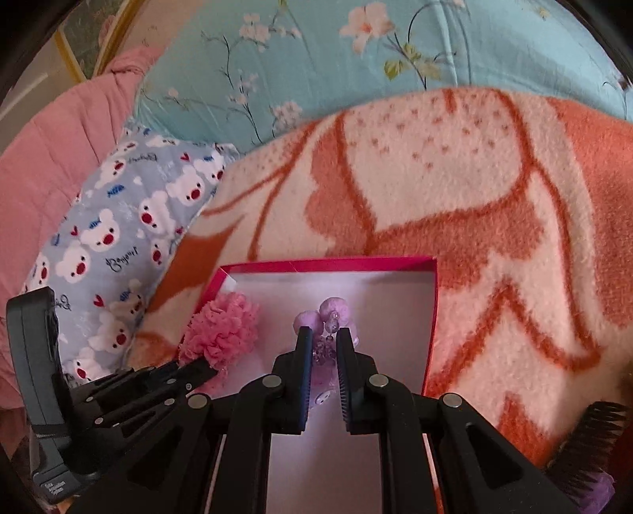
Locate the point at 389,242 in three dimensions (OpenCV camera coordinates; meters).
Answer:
(0.055, -0.023, 0.193)

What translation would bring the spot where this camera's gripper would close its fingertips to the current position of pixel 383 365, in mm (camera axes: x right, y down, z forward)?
(37, 22, 8)

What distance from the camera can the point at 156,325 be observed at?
11.44 inches

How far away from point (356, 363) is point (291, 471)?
10.6 centimetres

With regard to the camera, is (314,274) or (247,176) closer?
(314,274)

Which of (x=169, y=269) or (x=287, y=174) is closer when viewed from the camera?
(x=287, y=174)

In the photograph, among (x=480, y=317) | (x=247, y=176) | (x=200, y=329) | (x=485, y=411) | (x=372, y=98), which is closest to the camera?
(x=485, y=411)

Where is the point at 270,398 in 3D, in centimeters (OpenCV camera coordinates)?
(-1.6, 4.1, 6.9)

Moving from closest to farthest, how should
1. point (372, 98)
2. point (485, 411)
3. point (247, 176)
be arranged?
point (485, 411), point (372, 98), point (247, 176)

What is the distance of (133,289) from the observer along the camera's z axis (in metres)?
0.298

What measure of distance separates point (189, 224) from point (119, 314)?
0.675ft

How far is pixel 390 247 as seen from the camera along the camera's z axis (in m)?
0.191

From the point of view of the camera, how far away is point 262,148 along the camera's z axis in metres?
0.339

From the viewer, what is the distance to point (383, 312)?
158mm

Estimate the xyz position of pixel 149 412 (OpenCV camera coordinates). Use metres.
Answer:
(-0.097, 0.080, 0.093)

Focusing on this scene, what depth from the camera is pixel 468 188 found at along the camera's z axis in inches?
6.95

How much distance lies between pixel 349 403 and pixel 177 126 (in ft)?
1.841

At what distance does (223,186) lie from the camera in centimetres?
39.2

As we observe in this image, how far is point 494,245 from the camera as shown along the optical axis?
0.148 m

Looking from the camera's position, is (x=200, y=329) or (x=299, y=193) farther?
(x=299, y=193)

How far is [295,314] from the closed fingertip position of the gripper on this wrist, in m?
0.068

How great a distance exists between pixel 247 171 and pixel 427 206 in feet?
0.931

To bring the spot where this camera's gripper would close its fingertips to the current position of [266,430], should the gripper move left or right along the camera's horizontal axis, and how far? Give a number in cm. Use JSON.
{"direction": "left", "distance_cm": 1.7}

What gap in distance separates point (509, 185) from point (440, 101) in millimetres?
112

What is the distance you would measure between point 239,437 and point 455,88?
31.2cm

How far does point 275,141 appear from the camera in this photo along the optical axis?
0.321 m

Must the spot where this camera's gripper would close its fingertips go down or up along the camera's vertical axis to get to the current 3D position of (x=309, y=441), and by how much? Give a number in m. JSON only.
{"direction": "down", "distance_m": 0.073}
